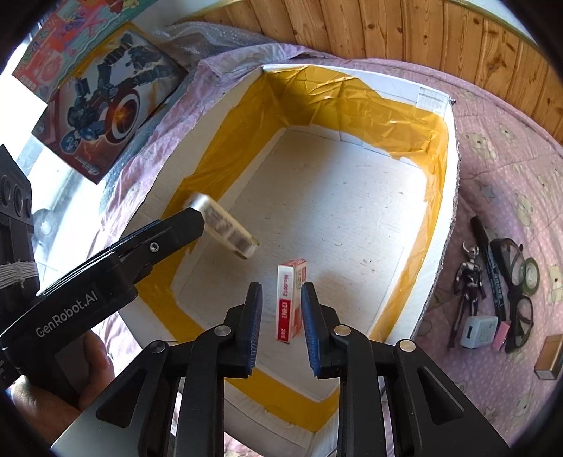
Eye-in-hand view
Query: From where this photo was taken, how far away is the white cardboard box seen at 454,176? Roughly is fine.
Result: approximately 4 inches
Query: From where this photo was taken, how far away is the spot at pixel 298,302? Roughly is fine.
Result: approximately 7 inches
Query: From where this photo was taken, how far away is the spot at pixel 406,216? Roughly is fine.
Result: approximately 8 inches
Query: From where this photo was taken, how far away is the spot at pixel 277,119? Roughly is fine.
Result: approximately 11 inches
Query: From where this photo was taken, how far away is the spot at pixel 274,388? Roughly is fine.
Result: approximately 6 inches
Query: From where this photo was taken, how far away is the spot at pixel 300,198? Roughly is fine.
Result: approximately 10 inches
